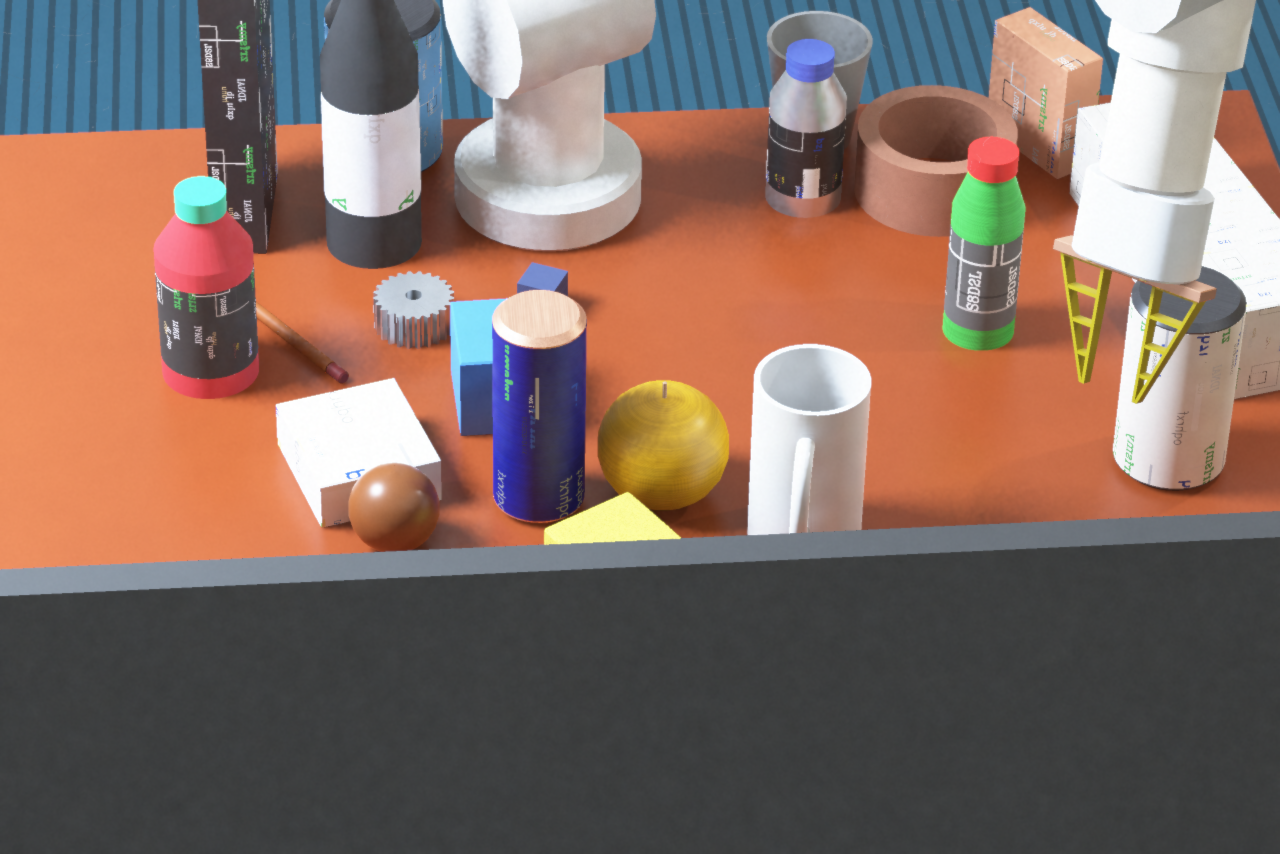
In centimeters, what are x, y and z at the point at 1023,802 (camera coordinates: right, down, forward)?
(19.8, 19.3, 204.7)

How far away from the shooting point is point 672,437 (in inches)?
88.86

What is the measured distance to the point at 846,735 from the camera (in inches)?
78.98

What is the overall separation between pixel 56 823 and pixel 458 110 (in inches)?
91.06

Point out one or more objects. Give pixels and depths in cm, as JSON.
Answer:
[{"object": "pen", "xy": [301, 344], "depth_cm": 241.0}, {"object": "gear", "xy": [413, 310], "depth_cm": 241.4}]

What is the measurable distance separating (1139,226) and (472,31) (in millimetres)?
570

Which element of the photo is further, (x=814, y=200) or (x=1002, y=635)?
(x=814, y=200)

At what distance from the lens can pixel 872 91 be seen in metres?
4.284

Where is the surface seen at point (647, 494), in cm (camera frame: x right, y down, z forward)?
(0.4, 3.9, 227.0)

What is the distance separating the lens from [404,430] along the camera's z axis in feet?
7.571

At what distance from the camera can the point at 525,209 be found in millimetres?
2483

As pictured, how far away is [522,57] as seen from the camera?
2405mm

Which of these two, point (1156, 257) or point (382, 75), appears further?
point (382, 75)

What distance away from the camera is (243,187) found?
2.465 m

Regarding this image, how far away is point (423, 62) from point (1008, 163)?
1.302ft

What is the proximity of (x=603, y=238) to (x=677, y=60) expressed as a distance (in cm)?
184.0

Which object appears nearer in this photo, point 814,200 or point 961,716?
point 961,716

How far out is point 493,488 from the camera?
2.300 metres
